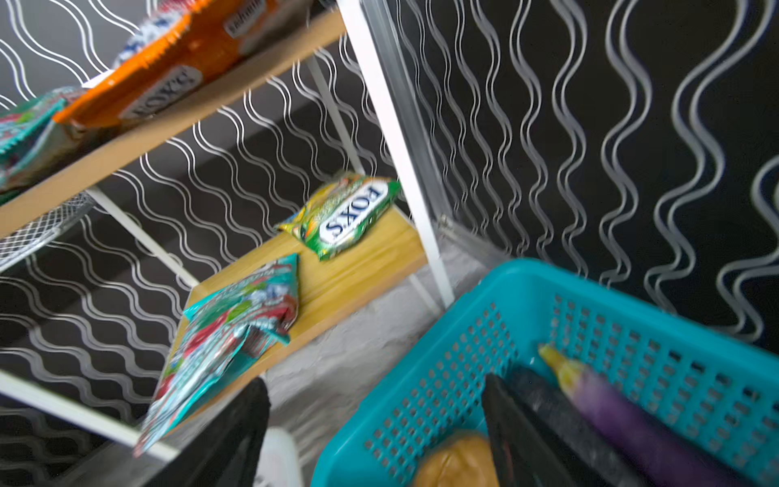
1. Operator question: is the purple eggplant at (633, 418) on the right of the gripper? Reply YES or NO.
YES.
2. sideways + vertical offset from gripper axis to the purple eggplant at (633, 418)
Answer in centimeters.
In the gripper frame, pointing the fingers straight at the purple eggplant at (633, 418) calls for a shift of 19.2 cm to the right and 11.6 cm down.
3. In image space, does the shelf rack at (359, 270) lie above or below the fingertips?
The shelf rack at (359, 270) appears above the fingertips in the photo.
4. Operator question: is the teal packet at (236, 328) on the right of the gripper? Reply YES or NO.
NO.
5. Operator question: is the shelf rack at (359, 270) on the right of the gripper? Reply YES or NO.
NO.
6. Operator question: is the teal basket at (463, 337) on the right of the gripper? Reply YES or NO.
YES.
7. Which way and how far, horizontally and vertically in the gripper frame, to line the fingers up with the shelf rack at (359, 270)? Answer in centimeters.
In the gripper frame, pointing the fingers straight at the shelf rack at (359, 270) calls for a shift of 1.4 cm to the left and 5.7 cm down.
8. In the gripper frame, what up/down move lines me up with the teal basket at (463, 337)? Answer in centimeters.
In the gripper's frame, the vertical correction needed to align with the teal basket at (463, 337) is 10.4 cm down.
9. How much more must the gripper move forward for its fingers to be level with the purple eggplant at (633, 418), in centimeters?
Measured along the approach axis, the fingertips are short of the purple eggplant at (633, 418) by 6.0 cm.
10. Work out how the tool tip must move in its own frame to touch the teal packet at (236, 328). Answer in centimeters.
In the end effector's own frame, reaching the teal packet at (236, 328) takes a move of 9.8 cm to the left, 5.6 cm down and 8.7 cm forward.
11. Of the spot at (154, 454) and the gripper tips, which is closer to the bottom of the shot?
The spot at (154, 454) is nearer the bottom of the shot than the gripper tips.
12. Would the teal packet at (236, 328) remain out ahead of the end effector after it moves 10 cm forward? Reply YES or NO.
NO.
